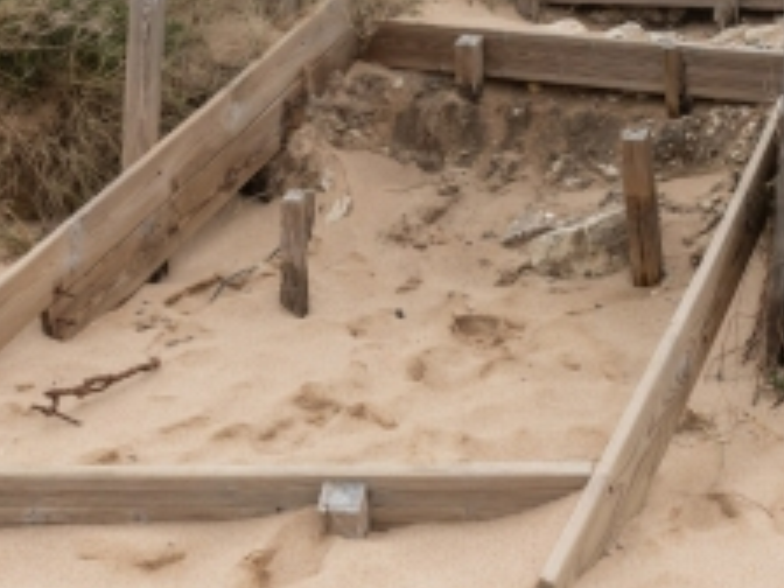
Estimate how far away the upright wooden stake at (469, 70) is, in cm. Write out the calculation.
Edge pixels: (470, 33), (470, 99)
Physical span ≈ 23.5 cm
Span in pixels = 99 - 33 = 66 px
Focal length ≈ 1920 px
Distance from the camera = focal length × physical span / span in pixels = 1920 × 23.5 / 66 = 683.6 cm
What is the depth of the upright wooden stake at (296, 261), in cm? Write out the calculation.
Edge pixels: (299, 188), (291, 316)
Physical span ≈ 38.5 cm
Span in pixels = √((299 - 291)² + (316 - 188)²) = 128 px
Distance from the camera = focal length × physical span / span in pixels = 1920 × 38.5 / 128 = 577.5 cm
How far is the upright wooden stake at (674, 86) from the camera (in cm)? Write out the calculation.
Edge pixels: (671, 46), (677, 117)
Physical span ≈ 24.7 cm
Span in pixels = √((677 - 671)² + (117 - 46)²) = 71 px
Distance from the camera = focal length × physical span / span in pixels = 1920 × 24.7 / 71 = 667.9 cm
